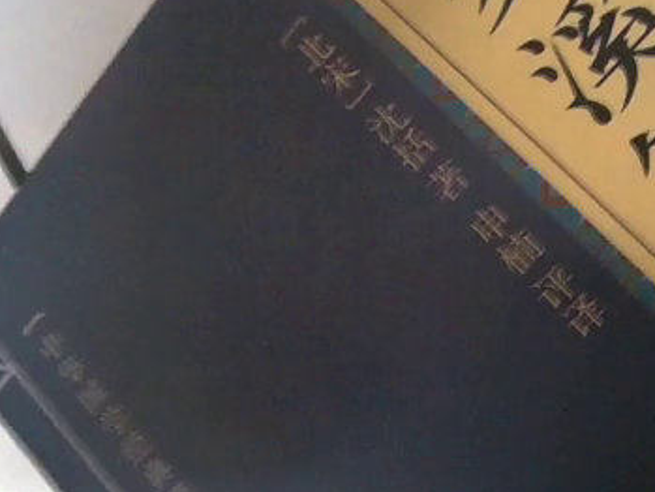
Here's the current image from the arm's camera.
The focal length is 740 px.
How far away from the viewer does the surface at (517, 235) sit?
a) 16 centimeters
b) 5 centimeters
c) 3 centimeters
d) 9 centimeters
d)
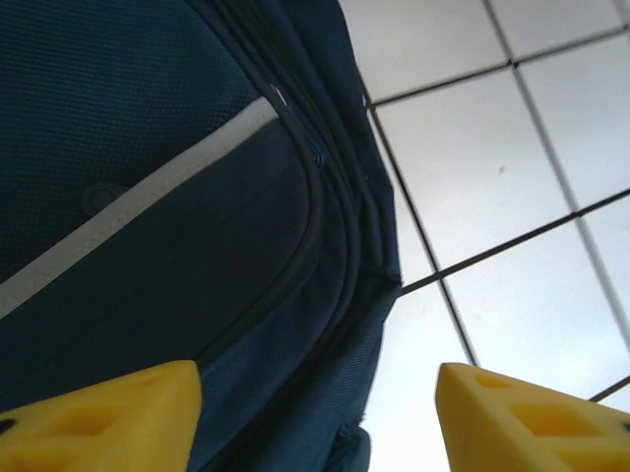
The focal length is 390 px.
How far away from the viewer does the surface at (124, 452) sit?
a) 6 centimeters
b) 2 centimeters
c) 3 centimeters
a)
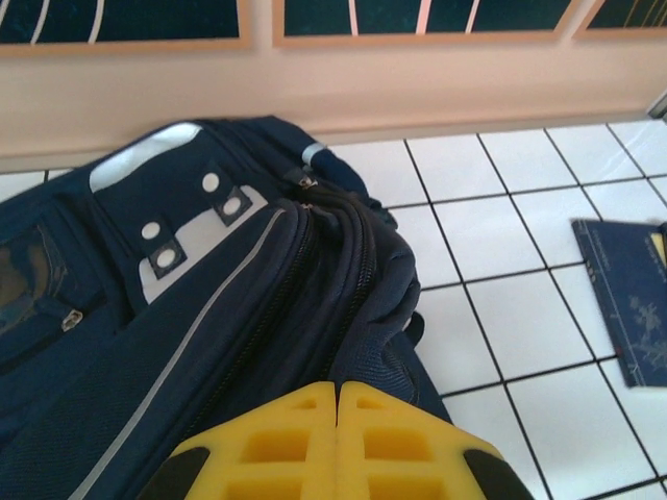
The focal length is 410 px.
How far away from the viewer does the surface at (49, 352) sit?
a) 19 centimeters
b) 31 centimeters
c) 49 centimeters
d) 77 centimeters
b)
